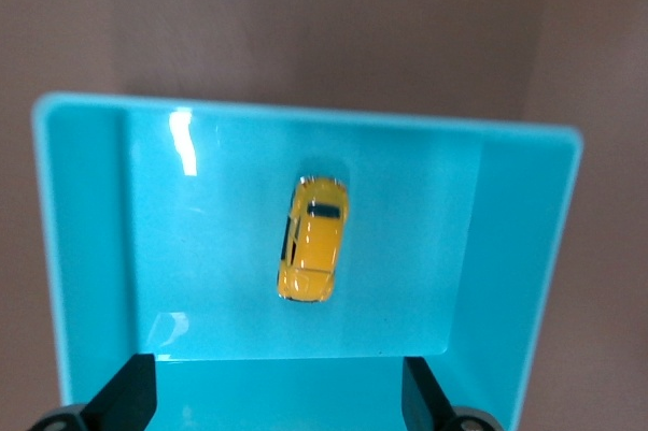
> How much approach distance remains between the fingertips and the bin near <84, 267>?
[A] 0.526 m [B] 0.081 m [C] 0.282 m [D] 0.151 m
[B] 0.081 m
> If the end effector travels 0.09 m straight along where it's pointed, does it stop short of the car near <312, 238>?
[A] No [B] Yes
[B] Yes
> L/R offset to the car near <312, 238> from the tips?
Right 0.014 m
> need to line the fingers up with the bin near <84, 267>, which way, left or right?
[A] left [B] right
[A] left
